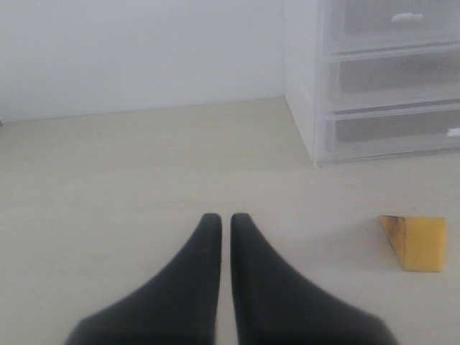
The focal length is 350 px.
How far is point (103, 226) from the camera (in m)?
0.416
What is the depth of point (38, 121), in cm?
70.9
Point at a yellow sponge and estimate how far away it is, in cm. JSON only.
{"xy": [415, 237], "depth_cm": 31.1}
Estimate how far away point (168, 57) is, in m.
0.641
